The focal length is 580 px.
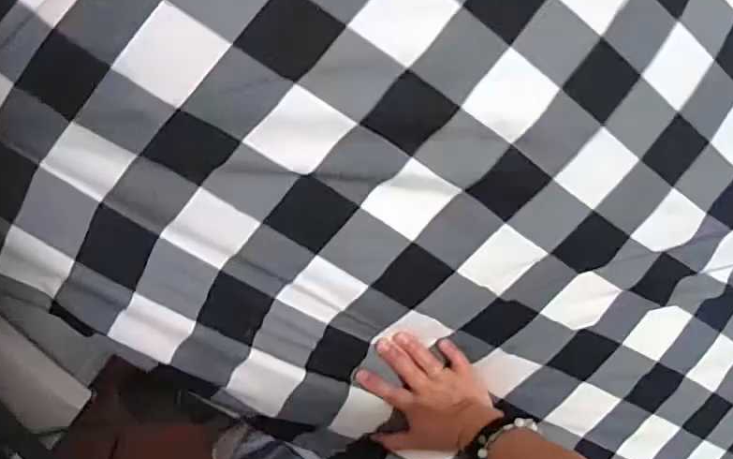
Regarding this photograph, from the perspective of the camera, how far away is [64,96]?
0.380 meters

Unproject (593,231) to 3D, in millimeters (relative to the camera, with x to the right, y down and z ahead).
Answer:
(213, 11, 518)

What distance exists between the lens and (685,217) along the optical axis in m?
0.518

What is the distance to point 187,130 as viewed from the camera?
0.413 metres

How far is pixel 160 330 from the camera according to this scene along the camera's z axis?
19.04 inches

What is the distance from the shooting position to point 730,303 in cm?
56.4

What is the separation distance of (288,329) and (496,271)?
0.649ft

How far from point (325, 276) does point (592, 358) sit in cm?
30.2

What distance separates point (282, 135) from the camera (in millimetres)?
431

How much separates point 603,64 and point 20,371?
1.874ft

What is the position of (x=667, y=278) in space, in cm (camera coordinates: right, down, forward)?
(31.2, 6.8, 54.8)

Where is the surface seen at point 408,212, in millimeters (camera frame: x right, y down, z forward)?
(36, -14, 490)

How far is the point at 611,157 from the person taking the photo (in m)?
0.478

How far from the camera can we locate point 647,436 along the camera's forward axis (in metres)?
0.606

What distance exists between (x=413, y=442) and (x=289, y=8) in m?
0.470

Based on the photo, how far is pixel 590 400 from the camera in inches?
23.30

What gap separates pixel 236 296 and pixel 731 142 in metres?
0.494
